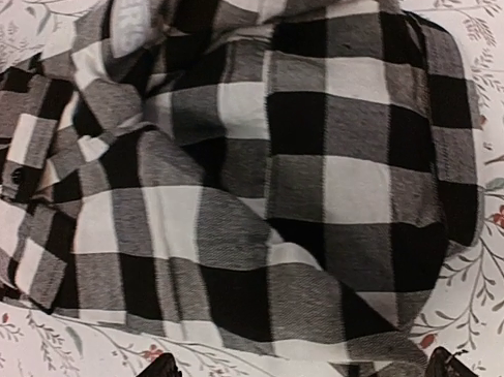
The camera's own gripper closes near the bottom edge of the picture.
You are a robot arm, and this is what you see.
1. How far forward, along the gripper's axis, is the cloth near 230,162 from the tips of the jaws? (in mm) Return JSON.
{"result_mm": 154}
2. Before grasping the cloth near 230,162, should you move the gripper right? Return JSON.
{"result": false}
